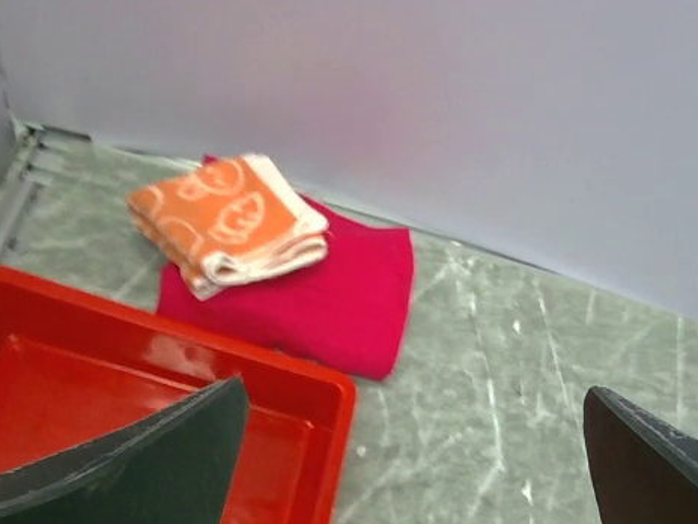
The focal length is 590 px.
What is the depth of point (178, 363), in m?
0.474
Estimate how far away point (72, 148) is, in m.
0.579
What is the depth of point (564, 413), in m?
0.665
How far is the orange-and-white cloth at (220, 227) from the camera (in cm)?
50.4
